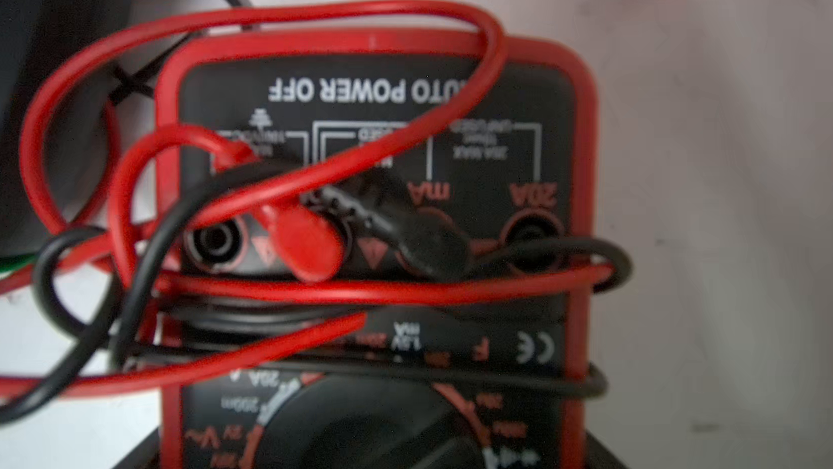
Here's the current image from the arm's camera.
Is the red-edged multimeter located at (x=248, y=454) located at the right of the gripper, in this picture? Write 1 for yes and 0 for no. 0
